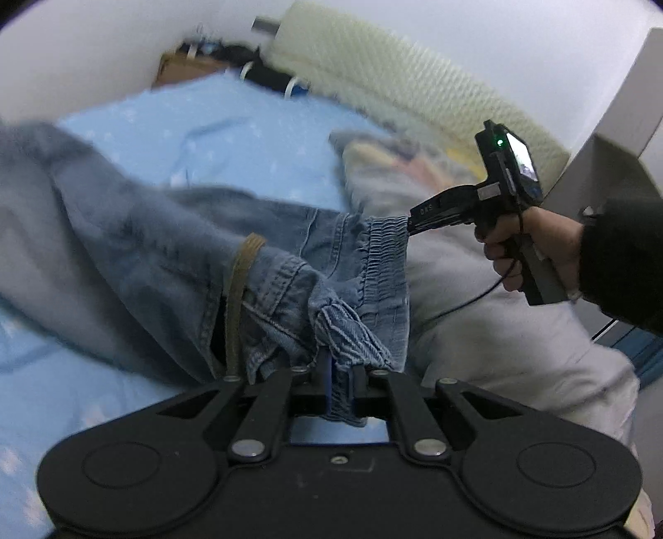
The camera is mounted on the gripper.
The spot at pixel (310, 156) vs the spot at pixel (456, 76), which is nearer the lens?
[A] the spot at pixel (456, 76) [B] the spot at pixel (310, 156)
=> [B] the spot at pixel (310, 156)
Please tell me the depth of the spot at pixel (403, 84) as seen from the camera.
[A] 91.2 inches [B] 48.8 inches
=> [B] 48.8 inches
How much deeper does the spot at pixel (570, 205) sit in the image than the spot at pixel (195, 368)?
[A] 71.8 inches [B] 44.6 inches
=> [B] 44.6 inches
